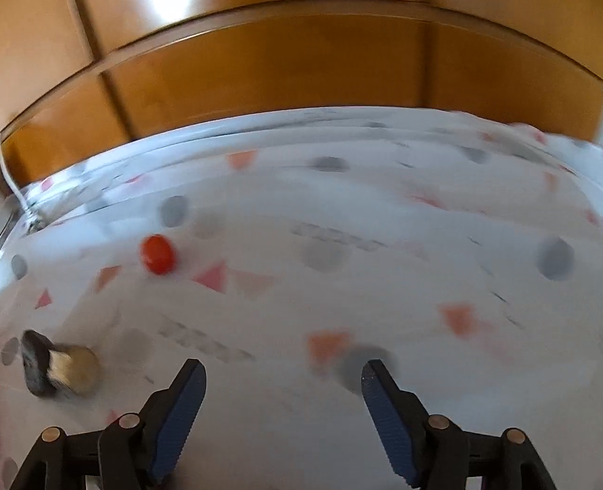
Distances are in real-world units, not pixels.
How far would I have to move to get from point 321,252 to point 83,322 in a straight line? 7.7 inches
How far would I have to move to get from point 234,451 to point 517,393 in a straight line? 6.4 inches
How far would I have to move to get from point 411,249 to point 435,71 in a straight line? 10.0 inches
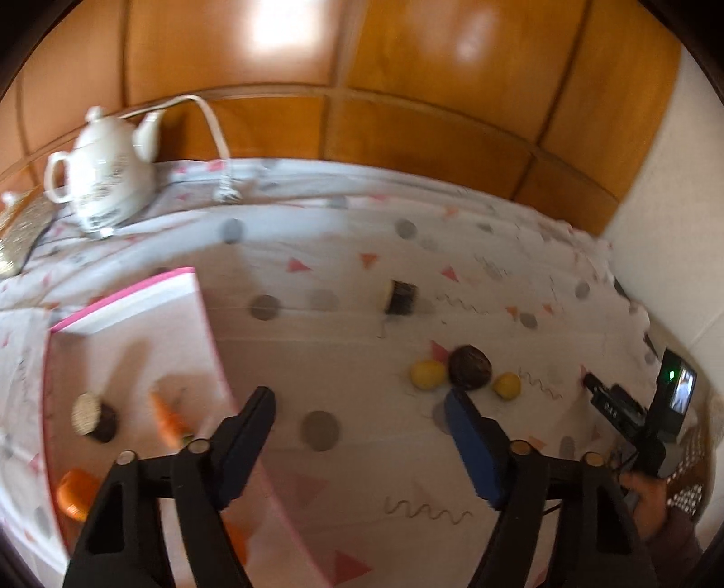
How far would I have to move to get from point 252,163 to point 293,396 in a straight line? 14.6 inches
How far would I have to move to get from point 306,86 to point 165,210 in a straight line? 10.9 inches
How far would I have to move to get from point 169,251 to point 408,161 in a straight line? 15.5 inches
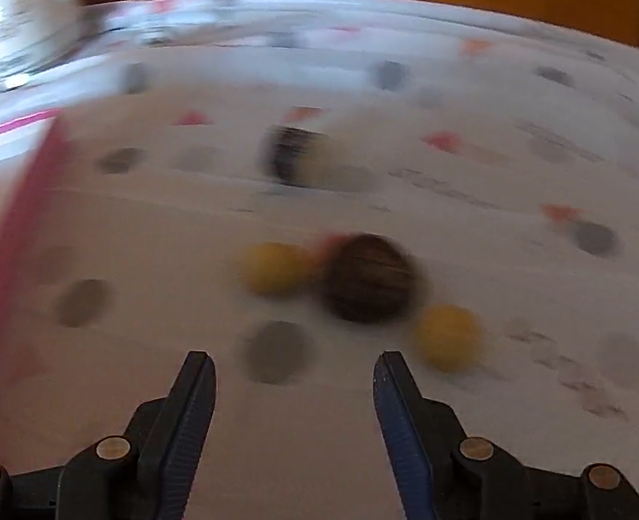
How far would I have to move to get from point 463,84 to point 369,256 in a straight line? 8.2 inches
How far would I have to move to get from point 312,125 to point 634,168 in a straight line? 9.4 inches
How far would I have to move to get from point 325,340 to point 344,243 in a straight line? 1.7 inches
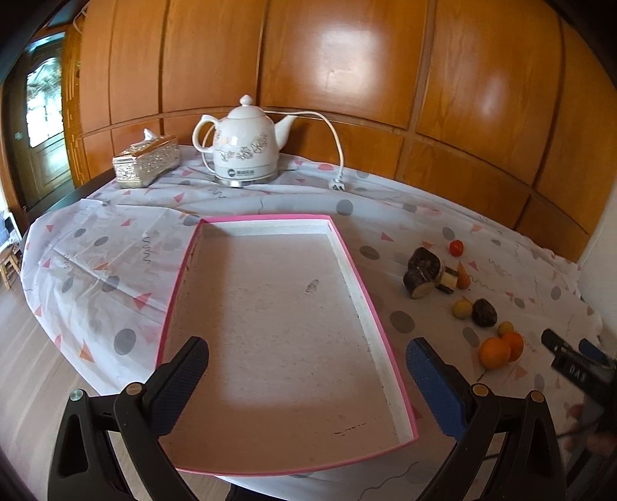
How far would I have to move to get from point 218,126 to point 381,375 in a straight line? 20.7 inches
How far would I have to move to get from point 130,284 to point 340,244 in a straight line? 10.7 inches
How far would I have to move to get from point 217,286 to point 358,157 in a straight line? 18.0 inches
